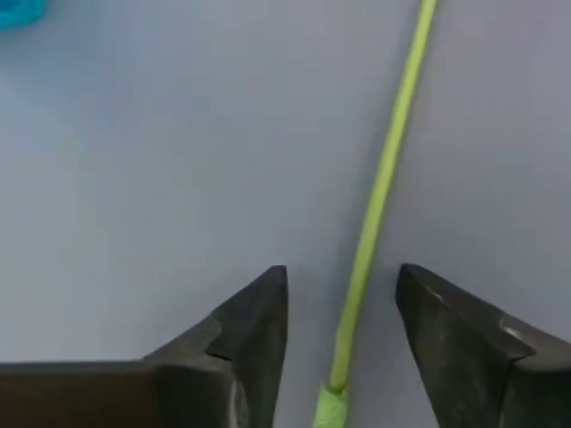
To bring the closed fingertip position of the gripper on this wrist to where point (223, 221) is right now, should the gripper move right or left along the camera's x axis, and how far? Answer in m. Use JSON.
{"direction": "left", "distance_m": 0.036}

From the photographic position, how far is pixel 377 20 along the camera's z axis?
108mm

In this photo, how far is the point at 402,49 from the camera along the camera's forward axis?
106 millimetres

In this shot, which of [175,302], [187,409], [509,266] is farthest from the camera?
[175,302]

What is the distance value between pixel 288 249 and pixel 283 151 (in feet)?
0.094

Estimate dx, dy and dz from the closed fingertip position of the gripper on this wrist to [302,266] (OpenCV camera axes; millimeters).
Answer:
(-12, -5, 4)

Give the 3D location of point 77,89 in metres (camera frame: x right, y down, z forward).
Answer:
(-0.067, -0.040, 0.128)

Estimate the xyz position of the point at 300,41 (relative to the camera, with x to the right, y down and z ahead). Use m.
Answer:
(0.004, -0.051, 0.113)

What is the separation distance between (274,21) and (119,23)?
51mm

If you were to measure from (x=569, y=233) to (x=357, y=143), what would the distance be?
6.1cm

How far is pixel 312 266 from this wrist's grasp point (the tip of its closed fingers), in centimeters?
1.1

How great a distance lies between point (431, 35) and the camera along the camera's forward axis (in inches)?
4.15

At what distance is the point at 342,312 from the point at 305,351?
0.053ft

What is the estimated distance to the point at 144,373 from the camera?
0.118 feet

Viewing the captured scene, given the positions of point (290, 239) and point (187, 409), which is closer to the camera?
point (187, 409)

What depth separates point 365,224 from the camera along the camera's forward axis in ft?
0.351

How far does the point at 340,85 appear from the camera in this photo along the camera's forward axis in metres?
0.110

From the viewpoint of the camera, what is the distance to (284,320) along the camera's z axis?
0.310ft

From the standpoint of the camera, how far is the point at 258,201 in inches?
4.53

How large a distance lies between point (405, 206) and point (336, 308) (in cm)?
3.5

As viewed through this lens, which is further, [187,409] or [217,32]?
[217,32]

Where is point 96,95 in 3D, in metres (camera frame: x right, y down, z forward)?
(-0.060, -0.038, 0.127)

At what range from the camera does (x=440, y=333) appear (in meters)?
0.078

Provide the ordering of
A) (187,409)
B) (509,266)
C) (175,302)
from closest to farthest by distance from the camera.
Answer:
(187,409)
(509,266)
(175,302)

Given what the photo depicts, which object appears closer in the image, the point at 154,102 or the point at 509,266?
the point at 509,266

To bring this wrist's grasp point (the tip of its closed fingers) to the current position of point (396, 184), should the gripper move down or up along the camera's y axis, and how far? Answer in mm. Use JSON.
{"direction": "up", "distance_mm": 28}
